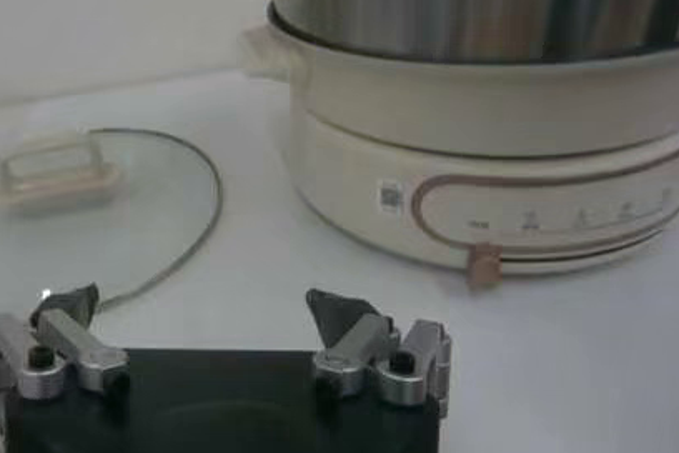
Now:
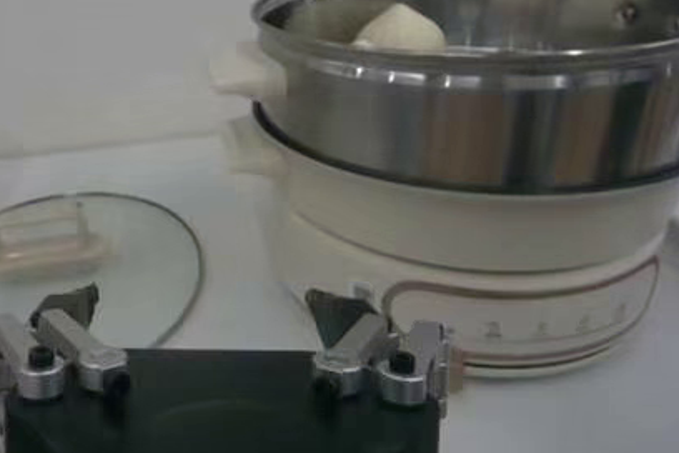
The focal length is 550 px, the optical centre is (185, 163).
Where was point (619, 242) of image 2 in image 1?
[665, 118]
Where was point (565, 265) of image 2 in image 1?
[606, 145]
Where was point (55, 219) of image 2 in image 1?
[67, 148]
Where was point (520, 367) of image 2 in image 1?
[557, 259]
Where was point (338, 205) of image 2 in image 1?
[363, 100]
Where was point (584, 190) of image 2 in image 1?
[631, 55]
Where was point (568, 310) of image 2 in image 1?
[609, 195]
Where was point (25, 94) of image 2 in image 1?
[28, 36]
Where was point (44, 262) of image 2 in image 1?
[57, 192]
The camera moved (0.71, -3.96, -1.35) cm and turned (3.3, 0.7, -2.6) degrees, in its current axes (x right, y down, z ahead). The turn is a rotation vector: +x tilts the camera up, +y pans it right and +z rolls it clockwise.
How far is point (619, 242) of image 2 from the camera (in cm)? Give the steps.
Same point in image 1: (665, 118)
Lens distortion: too large to triangulate
Estimated depth ≈ 30.0 cm
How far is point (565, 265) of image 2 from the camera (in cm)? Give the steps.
Same point in image 1: (606, 145)
Lens distortion: small
Without the rotation = (606, 145) rotated by (-3.3, -0.7, 2.6) degrees = (595, 196)
Shift in y = 196 - 265 = -69 px
Pixels from centre = 196 - 163 = 33 px
Depth = (focal length * move down - pixels from centre * move ahead) / shift = (550 * (-3.96) - 33 * (-1.35)) / (-69) = (-2178 - (-44.55)) / (-69) = -2133.45 / (-69) = 30.9 cm
